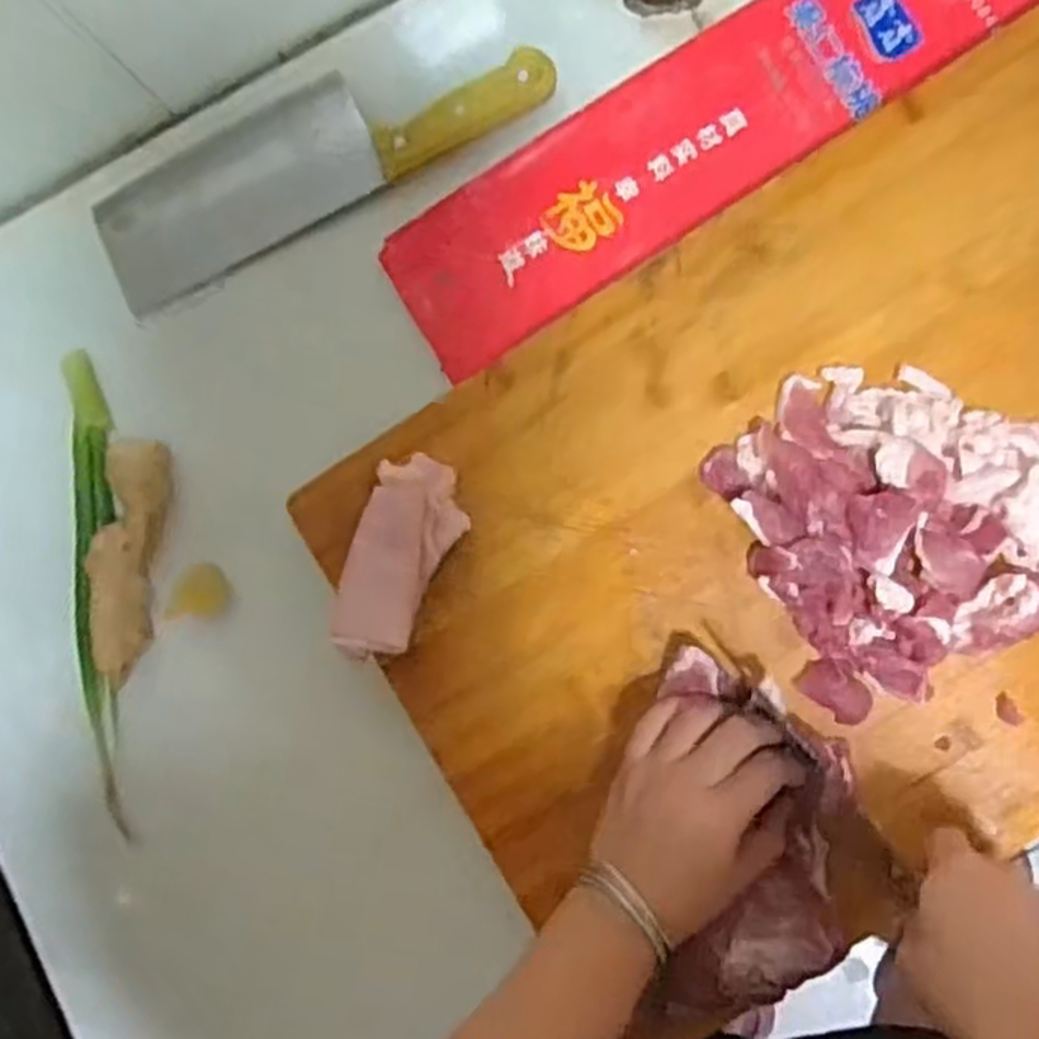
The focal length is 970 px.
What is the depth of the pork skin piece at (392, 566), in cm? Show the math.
Edges: (437, 460), (366, 657)
Physical size ≈ 11.2 cm
Size in the image = sqrt((437 - 366)^2 + (657 - 460)^2) = 209 px
Distance from the camera = focal length * physical size / size in the image = 970 * 11.2 / 209 = 52.0 cm
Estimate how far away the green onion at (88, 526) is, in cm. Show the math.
Edges: (85, 351), (107, 807)
Physical size ≈ 26.5 cm
Size in the image = sqrt((107 - 85)^2 + (807 - 351)^2) = 457 px
Distance from the camera = focal length * physical size / size in the image = 970 * 26.5 / 457 = 56.2 cm
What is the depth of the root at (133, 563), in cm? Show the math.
Edges: (151, 438), (111, 688)
Physical size ≈ 14.6 cm
Size in the image = sqrt((151 - 111)^2 + (688 - 438)^2) = 253 px
Distance from the camera = focal length * physical size / size in the image = 970 * 14.6 / 253 = 56.0 cm
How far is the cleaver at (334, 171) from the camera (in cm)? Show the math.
Edges: (114, 275), (537, 49)
Physical size ≈ 28.3 cm
Size in the image = sqrt((537 - 114)^2 + (275 - 49)^2) = 480 px
Distance from the camera = focal length * physical size / size in the image = 970 * 28.3 / 480 = 57.2 cm
